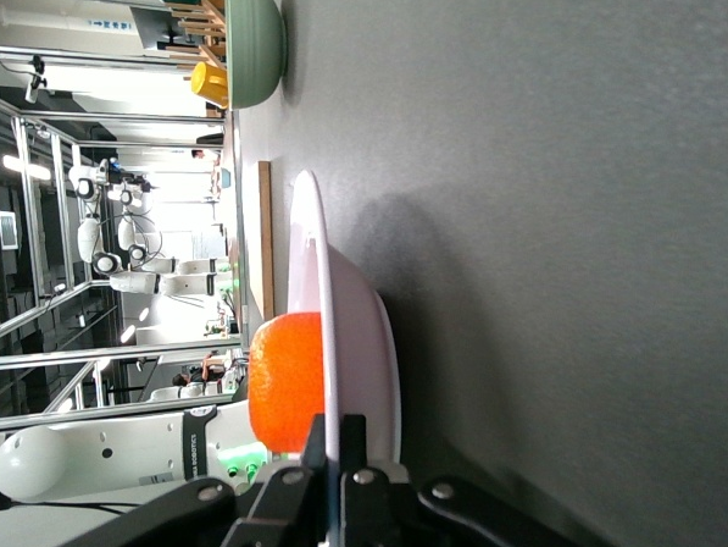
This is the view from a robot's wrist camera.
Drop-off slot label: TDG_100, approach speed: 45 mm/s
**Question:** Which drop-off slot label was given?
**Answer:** The drop-off slot label is TDG_100.

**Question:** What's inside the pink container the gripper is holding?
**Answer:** An orange fruit

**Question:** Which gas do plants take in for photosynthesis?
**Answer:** Carbon dioxide

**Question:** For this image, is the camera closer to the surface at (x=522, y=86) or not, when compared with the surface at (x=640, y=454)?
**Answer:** no

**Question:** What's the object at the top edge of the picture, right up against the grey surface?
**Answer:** A green bowl

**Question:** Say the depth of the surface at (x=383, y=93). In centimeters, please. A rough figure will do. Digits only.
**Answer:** 22

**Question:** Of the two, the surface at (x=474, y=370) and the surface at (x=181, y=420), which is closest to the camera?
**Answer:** surface at (x=474, y=370)

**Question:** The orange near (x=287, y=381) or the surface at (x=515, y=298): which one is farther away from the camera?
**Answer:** orange near (x=287, y=381)

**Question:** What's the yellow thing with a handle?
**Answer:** A mug

